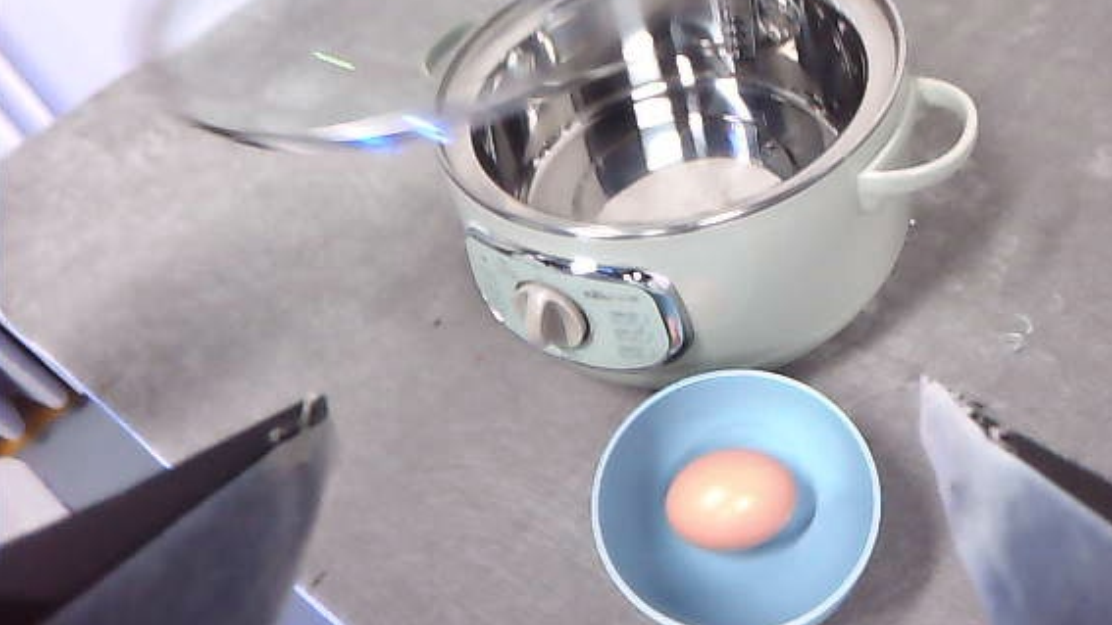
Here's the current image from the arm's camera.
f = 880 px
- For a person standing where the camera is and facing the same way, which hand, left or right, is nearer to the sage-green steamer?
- right
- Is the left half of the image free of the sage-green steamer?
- yes
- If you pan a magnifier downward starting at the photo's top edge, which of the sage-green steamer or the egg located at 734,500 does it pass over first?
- the sage-green steamer
